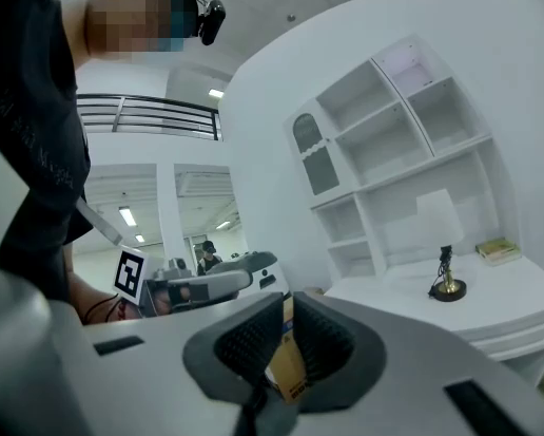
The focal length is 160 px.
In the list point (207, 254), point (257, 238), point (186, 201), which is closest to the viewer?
point (257, 238)

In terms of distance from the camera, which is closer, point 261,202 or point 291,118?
point 291,118

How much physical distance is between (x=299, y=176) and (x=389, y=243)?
27.38 inches

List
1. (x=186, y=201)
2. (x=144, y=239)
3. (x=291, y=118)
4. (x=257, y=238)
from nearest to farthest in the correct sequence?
(x=291, y=118), (x=257, y=238), (x=186, y=201), (x=144, y=239)

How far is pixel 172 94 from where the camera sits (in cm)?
295.9

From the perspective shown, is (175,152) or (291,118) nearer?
(291,118)

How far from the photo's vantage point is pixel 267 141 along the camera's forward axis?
154.4 cm

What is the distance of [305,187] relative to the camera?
3.123 feet

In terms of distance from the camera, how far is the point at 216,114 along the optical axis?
2.55 meters

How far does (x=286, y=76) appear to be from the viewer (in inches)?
48.79

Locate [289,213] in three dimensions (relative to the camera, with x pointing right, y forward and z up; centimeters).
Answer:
(15.6, 141.7, 3.8)

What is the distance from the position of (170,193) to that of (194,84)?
132.05 inches

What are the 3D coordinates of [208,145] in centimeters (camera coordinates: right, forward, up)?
(-94.4, 213.5, 105.6)

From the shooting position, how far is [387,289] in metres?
0.60

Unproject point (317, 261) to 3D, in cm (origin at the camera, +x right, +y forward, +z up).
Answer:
(36.8, 123.1, -35.2)

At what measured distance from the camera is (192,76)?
9.263 ft

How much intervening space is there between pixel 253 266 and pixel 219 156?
174.6 cm

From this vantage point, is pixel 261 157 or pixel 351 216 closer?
pixel 351 216

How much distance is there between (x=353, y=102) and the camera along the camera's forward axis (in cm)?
83.9

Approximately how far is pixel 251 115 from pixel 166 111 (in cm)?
166.4

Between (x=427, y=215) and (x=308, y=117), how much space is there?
82.6cm

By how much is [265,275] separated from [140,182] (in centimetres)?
253.5

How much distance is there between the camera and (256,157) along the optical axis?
1705mm
